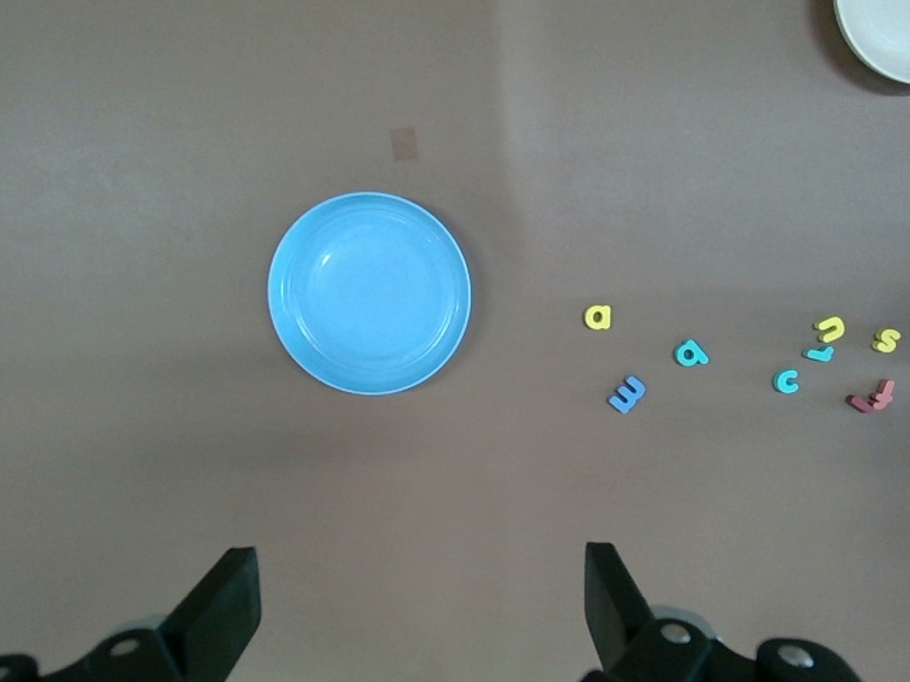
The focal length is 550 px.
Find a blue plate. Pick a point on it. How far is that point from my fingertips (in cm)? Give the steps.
Where the fingertips would meet: at (424, 555), depth ≈ 16.4 cm
Blue plate: at (367, 276), depth ≈ 55.2 cm
Forward = object depth - fingertip depth = 55.2 - 16.4 = 38.8 cm
Right of the fingertips ≈ -8.2 cm
Down from the fingertips ≈ -13.3 cm
Total distance = sqrt(forward^2 + right^2 + down^2) = sqrt(38.8^2 + (-8.2)^2 + (-13.3)^2) = 41.8 cm
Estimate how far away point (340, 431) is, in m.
0.59
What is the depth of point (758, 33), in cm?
51.8
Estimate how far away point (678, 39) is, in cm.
51.8
